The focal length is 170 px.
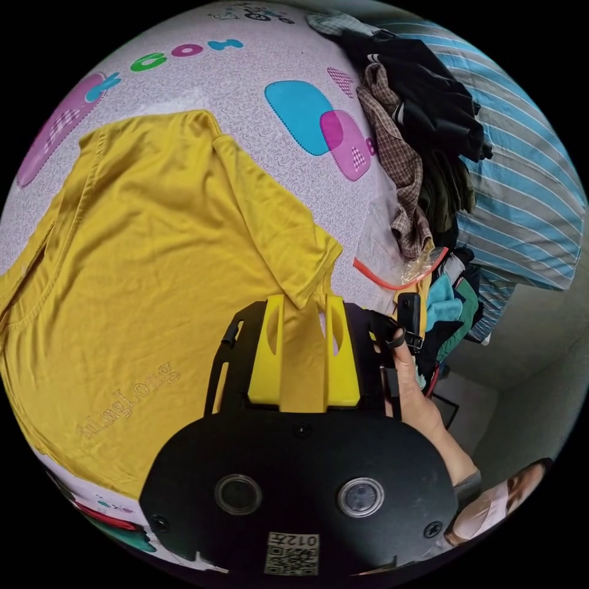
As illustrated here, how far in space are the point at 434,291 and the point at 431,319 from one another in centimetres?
13.7

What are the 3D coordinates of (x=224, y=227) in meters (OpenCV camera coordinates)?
(-0.079, -0.076, 0.168)

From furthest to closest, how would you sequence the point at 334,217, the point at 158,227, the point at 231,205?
1. the point at 334,217
2. the point at 231,205
3. the point at 158,227

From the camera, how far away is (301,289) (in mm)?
224

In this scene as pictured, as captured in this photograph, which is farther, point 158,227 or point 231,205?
point 231,205

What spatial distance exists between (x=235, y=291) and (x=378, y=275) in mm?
380

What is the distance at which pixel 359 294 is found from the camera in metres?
0.39

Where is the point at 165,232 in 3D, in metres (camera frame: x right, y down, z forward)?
(-0.125, -0.062, 0.129)

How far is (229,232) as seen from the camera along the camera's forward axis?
17.3 centimetres

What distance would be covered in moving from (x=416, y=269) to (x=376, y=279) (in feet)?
0.76

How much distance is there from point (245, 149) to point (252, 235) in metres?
0.11

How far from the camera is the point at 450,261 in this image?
2.288ft

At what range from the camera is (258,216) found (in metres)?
0.18

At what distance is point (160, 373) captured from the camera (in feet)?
0.49

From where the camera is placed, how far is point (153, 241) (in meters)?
0.12

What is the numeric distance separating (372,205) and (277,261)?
29.6 cm

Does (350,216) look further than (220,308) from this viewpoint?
Yes

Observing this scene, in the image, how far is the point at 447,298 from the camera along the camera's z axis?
644mm

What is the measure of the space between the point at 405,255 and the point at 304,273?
41.5cm

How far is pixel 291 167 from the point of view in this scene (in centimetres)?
19.9

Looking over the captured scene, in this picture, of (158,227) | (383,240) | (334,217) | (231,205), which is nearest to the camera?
(158,227)

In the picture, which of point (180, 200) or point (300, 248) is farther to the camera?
point (300, 248)

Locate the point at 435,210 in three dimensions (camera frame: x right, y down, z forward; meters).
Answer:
(0.433, -0.276, 0.397)
